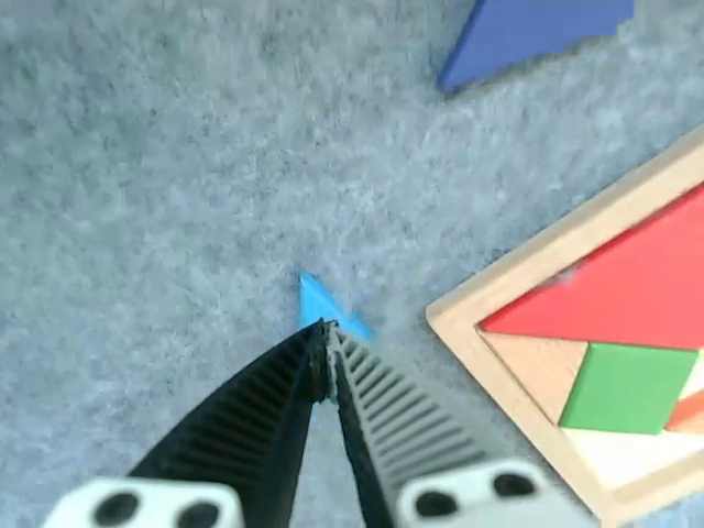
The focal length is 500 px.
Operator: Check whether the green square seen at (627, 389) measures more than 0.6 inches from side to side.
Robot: yes
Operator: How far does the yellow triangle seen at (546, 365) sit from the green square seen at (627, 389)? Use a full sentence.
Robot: Taking depth into account, the green square seen at (627, 389) and the yellow triangle seen at (546, 365) are 1.1 inches apart.
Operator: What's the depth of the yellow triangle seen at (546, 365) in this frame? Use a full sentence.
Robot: The distance between the lens and the yellow triangle seen at (546, 365) is 6.3 inches.
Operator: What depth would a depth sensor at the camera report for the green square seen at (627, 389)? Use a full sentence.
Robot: The green square seen at (627, 389) appears at a camera distance of 6.4 inches.
